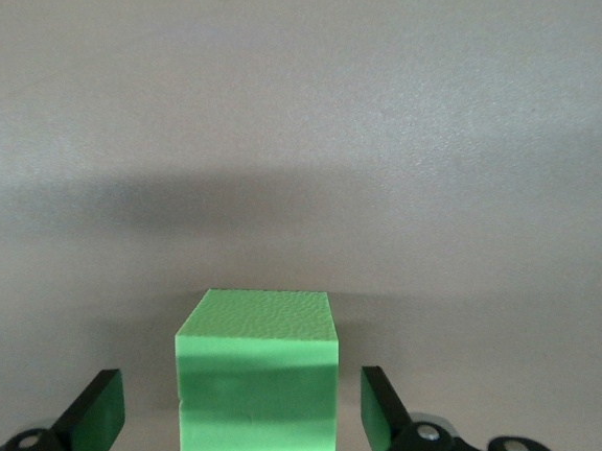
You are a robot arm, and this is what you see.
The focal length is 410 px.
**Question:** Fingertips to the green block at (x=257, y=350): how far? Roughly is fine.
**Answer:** 0.02 m

